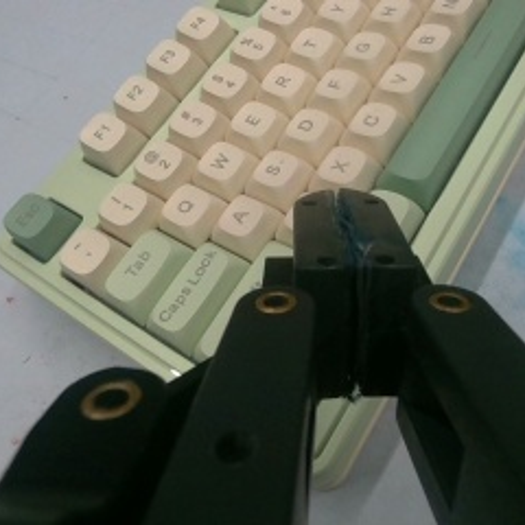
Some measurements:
Tell me which of the green space bar seen at [421, 165] and the keyboard seen at [296, 99] sits nearer to the lens. Answer: The green space bar.
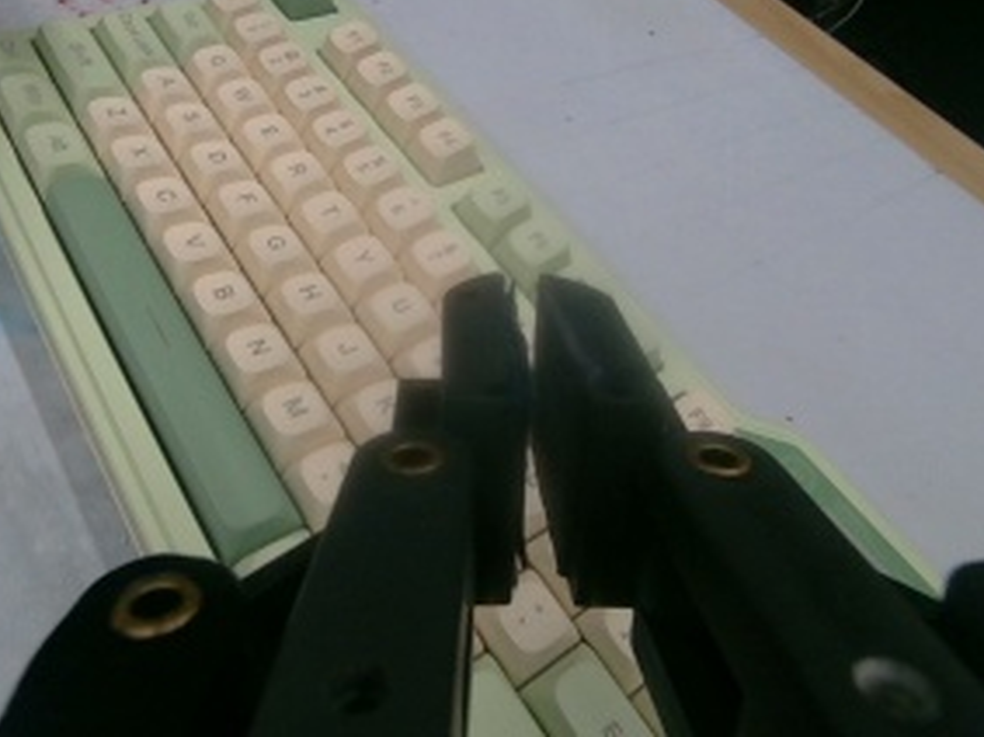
Tell me which of the green space bar seen at [220, 460] and the keyboard seen at [245, 182] sits nearer to the lens. Answer: The green space bar.
